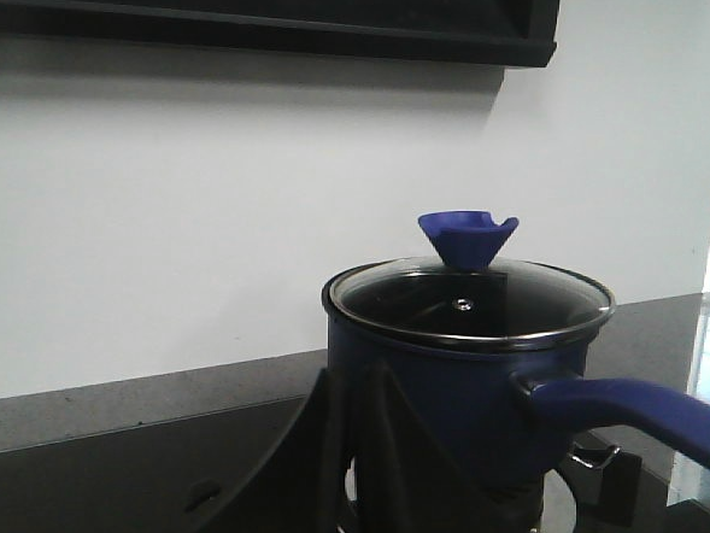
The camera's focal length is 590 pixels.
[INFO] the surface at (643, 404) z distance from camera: 24.3 cm
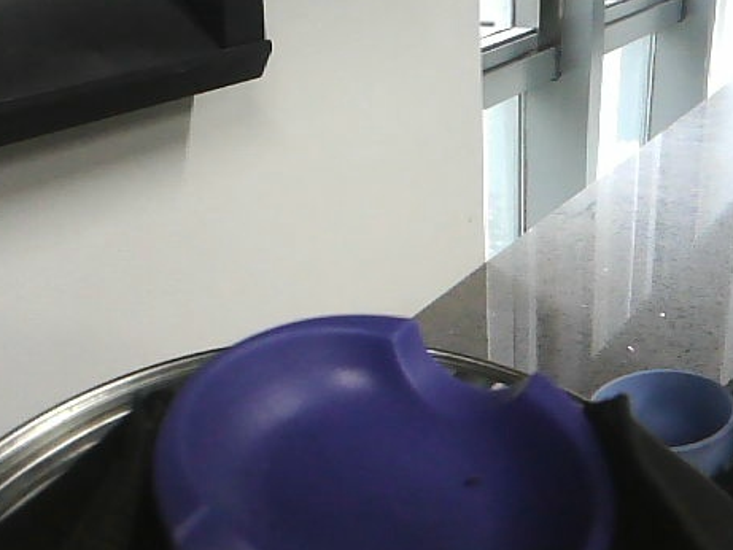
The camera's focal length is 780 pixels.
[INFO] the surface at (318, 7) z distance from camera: 61.4 cm
